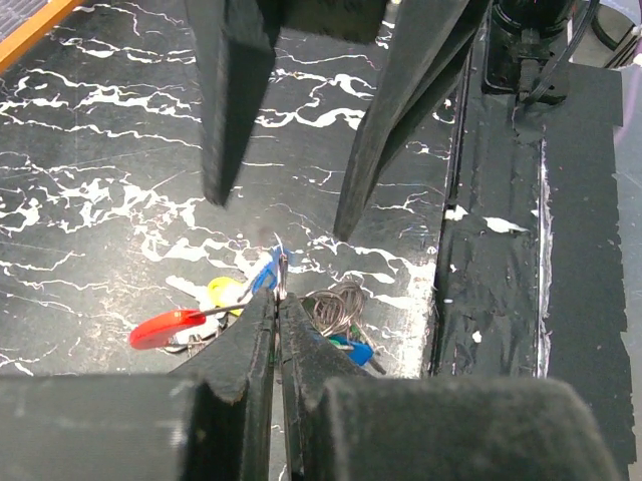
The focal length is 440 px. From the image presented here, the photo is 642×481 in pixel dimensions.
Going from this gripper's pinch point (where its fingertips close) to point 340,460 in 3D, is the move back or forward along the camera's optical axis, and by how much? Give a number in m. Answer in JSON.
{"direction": "back", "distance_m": 0.116}

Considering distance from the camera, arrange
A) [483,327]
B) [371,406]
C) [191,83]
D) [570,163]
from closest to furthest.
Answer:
[371,406] < [483,327] < [570,163] < [191,83]

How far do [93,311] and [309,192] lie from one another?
183 millimetres

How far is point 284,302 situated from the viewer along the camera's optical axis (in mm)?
129

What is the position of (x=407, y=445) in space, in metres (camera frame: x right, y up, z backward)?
(0.006, -0.014, -0.030)

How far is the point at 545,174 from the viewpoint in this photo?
357 millimetres

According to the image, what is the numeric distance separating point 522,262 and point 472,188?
68mm

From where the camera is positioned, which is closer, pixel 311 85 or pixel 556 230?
pixel 556 230

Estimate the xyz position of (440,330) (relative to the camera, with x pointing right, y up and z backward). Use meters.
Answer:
(0.081, -0.061, -0.303)

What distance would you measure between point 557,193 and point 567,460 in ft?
1.183

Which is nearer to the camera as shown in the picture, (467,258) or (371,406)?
(371,406)

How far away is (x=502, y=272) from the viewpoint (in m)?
0.322

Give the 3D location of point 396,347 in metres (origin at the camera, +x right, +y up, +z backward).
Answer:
(0.050, -0.071, -0.294)

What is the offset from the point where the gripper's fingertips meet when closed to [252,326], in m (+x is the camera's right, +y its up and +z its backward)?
(-0.001, -0.002, 0.045)

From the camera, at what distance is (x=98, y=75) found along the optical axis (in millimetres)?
392

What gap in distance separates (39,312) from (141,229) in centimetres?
9.3

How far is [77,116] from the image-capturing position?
0.371 m

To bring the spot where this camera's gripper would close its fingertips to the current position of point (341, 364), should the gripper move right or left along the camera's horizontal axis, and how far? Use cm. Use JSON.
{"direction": "right", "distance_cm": 1.9}

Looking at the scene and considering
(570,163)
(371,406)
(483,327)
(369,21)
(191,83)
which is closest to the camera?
(371,406)

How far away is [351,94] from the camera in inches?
15.32

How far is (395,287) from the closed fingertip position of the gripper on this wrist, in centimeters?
17.8

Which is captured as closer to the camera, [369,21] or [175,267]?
[369,21]

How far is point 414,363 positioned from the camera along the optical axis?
290 millimetres

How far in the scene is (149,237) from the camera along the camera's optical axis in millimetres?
322

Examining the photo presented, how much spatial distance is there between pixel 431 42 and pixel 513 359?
24.5 cm

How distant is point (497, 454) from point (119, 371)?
0.297 meters

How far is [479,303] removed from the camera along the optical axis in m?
0.311
